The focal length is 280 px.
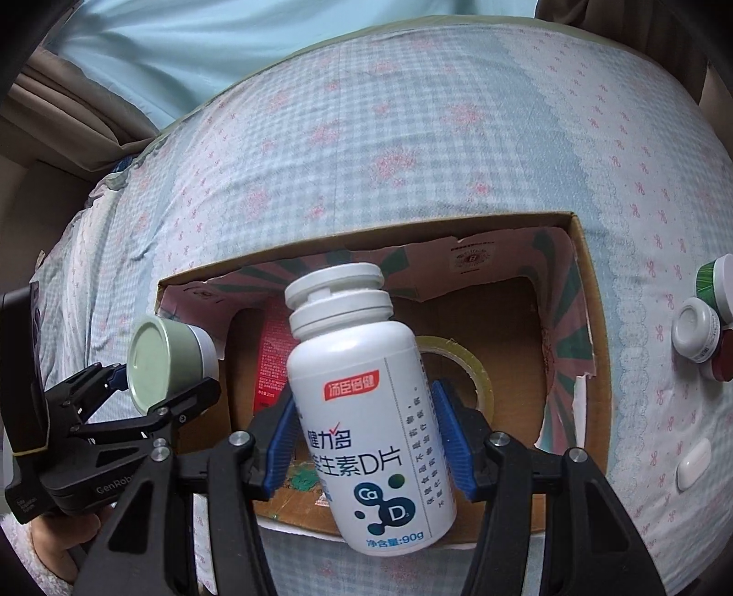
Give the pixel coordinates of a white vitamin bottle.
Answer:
[362,404]

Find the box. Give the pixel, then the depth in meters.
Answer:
(591, 330), 0.105 meters

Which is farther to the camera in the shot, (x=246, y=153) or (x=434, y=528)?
(x=246, y=153)

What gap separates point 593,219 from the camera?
186mm

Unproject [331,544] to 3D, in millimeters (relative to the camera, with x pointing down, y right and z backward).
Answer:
(232, -36, -209)

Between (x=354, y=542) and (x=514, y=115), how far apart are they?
37.7cm

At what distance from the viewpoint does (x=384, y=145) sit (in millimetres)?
263

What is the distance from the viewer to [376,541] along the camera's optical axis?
76 millimetres

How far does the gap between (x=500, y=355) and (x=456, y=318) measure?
0.05 metres

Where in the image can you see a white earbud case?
(694, 463)

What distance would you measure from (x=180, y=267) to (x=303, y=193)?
218 millimetres

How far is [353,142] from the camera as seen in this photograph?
10.88 inches

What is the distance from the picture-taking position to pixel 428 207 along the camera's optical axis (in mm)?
236

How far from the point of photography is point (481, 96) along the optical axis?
9.34 inches

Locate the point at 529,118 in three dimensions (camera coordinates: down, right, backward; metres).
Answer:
(-0.217, 0.180, -0.216)

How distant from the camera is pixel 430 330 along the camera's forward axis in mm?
219

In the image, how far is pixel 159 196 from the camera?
0.41 metres

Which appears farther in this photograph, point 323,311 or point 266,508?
point 266,508

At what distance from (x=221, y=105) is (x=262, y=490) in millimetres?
638

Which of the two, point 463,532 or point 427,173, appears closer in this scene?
point 463,532
